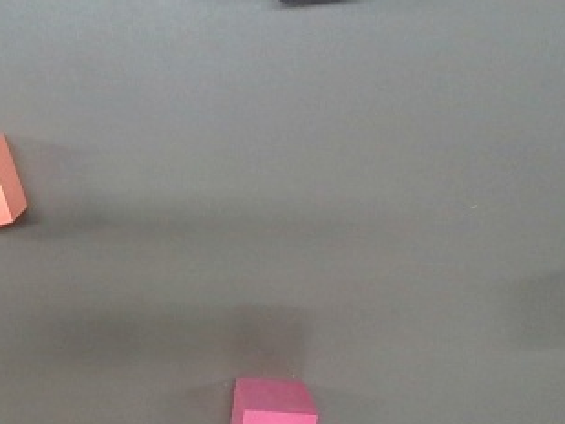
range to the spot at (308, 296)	595 millimeters
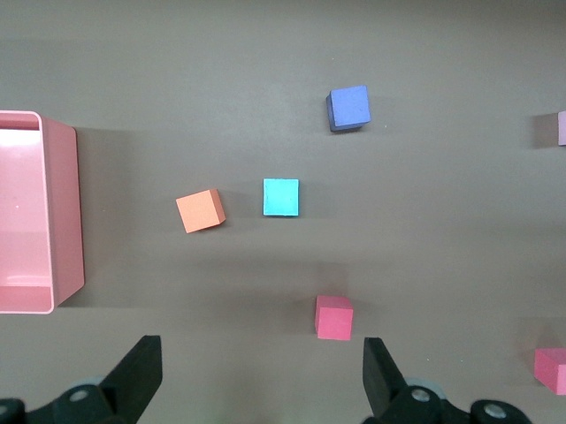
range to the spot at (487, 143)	621 millimeters
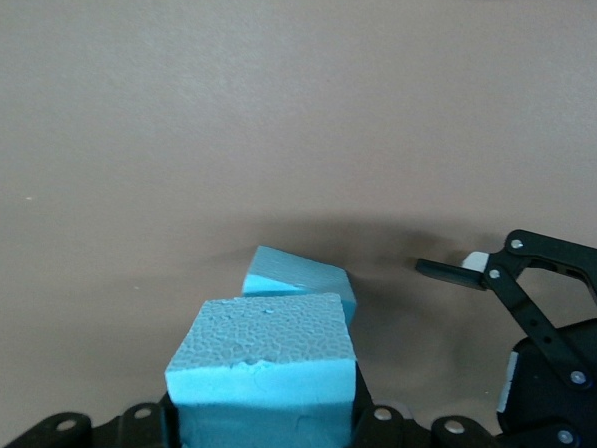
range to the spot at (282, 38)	229 millimeters
